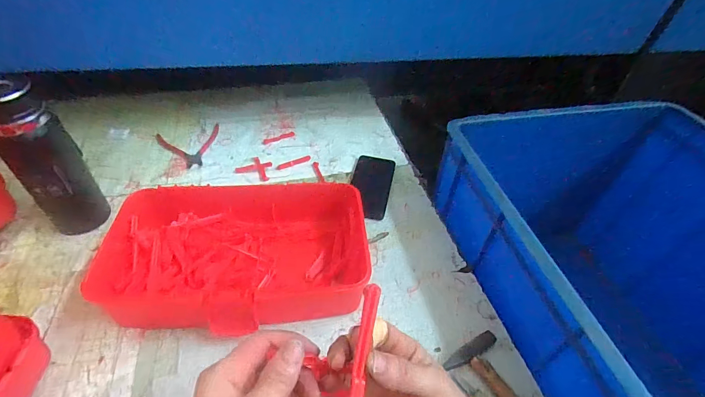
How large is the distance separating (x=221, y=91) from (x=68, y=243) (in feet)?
1.692

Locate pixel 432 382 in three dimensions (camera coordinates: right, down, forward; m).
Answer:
(0.055, 0.125, 0.247)

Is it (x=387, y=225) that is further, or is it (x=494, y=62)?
(x=494, y=62)

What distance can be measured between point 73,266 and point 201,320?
0.263 m

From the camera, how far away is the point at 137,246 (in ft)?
1.720

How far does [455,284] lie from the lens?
55.9 centimetres

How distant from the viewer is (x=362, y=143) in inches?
31.47

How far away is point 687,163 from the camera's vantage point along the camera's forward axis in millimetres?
731

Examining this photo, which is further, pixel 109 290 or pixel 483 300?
pixel 483 300

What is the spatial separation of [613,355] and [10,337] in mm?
601

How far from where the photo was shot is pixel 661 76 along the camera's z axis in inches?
35.29

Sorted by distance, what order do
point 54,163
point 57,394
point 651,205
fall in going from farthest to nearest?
1. point 651,205
2. point 54,163
3. point 57,394

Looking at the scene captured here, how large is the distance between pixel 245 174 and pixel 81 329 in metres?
0.351

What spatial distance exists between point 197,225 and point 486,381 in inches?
18.36

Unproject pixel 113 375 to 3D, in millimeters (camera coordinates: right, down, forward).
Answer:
(-294, 217, 445)

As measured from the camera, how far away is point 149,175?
0.698 meters

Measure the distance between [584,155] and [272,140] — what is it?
699mm

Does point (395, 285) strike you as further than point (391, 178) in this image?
No

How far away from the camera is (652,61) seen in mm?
910

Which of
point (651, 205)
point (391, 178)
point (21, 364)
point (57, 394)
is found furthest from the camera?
point (651, 205)

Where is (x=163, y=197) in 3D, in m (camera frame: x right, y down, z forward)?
(-0.292, -0.002, 0.561)

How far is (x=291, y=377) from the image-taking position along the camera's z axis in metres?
0.246

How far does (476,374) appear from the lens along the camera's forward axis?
45.8cm
